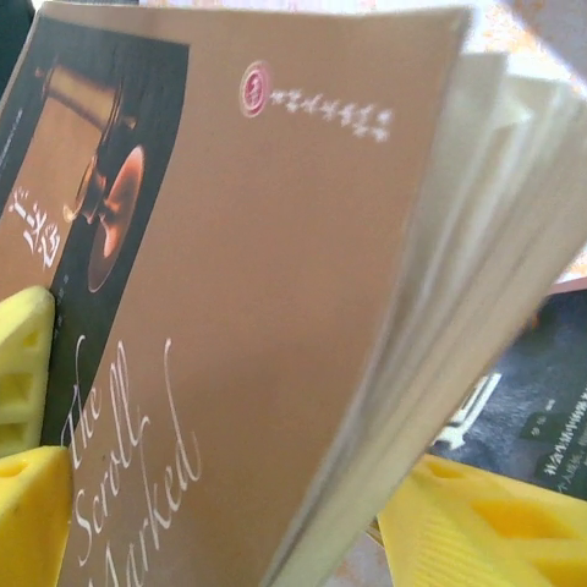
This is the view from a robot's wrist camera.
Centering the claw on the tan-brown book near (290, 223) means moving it 0.009 meters right and 0.052 meters up.
